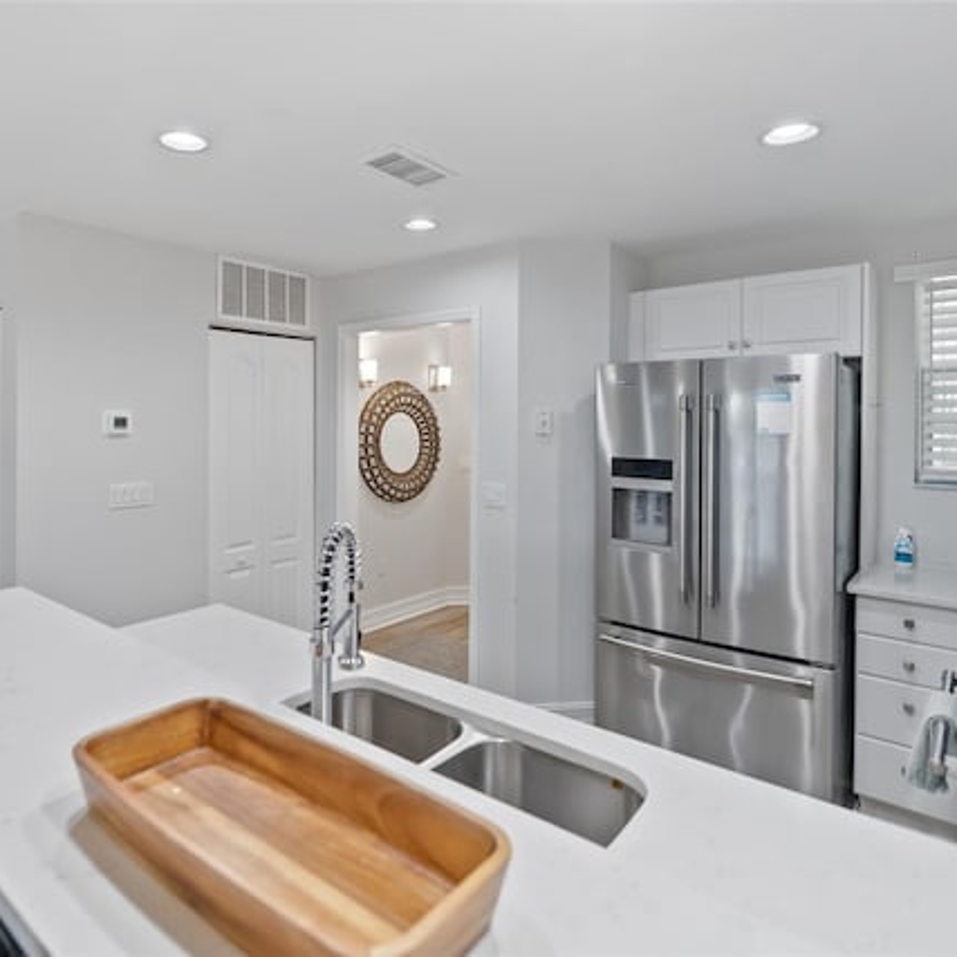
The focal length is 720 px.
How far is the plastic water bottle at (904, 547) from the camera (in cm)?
296.4
